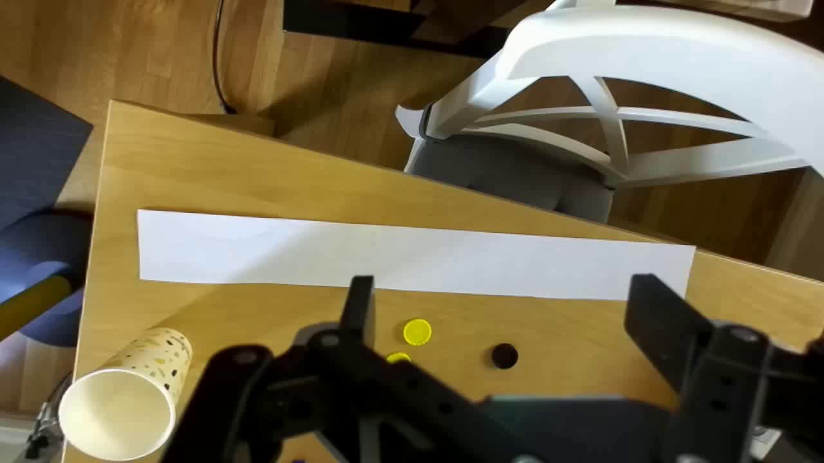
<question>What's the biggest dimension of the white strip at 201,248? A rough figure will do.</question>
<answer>roughly 63 centimetres</answer>
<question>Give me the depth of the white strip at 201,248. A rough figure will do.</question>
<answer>roughly 49 centimetres</answer>
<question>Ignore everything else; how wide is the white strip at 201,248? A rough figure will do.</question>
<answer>roughly 7 centimetres</answer>
